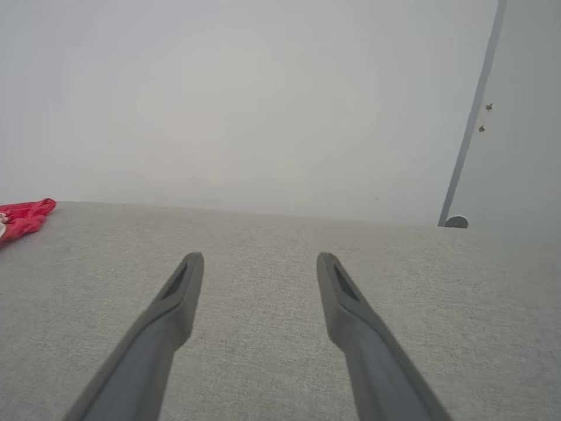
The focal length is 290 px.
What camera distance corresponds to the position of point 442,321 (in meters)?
0.24

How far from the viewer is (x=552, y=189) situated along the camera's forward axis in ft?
1.81

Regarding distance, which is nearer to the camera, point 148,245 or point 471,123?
point 148,245

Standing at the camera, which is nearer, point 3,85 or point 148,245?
point 148,245

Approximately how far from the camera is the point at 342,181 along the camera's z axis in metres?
0.58

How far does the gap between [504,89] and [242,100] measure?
44.5cm

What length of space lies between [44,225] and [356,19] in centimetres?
58.1

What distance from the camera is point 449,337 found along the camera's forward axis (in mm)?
232

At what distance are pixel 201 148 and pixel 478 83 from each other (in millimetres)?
504

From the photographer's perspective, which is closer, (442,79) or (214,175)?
(442,79)

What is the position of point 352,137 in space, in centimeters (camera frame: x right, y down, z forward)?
(13.1, -13.3, 53.9)

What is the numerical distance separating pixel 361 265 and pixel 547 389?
0.525 feet

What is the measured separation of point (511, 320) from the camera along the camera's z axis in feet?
0.81

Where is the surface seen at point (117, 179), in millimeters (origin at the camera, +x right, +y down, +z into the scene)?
(-383, -73, 642)

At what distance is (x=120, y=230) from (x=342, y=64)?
1.436ft

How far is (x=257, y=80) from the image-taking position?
51.5 cm

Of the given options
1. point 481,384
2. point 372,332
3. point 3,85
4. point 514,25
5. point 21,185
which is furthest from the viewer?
point 21,185

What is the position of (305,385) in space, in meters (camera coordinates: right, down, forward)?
(0.017, 0.120, 0.197)

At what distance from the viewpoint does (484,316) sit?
0.25 meters

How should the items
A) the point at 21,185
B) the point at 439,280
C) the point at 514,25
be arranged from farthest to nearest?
the point at 21,185, the point at 514,25, the point at 439,280

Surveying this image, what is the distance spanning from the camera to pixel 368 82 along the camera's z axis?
49.6 centimetres

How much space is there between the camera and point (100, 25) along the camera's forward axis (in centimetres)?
49.9

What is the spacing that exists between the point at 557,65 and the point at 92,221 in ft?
2.52
